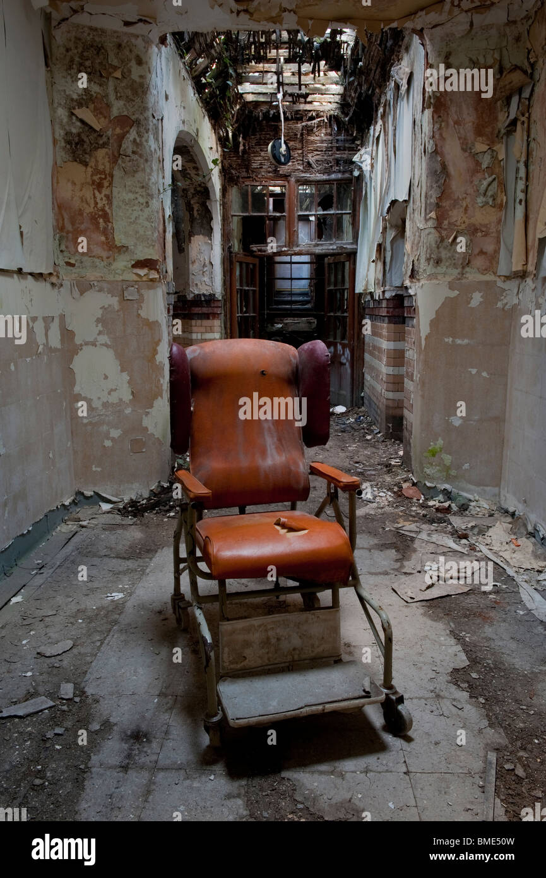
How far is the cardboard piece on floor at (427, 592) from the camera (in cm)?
301.4
